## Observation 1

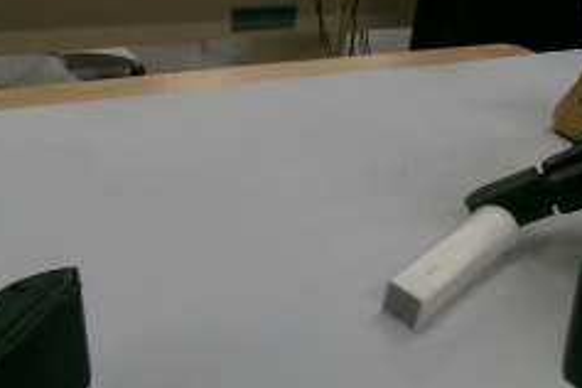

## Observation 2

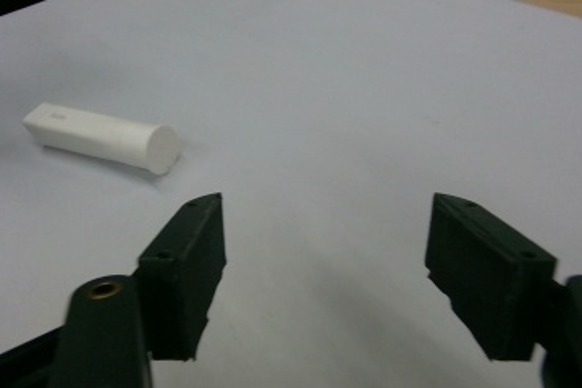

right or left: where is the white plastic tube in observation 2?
Left.
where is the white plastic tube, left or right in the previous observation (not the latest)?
Right.
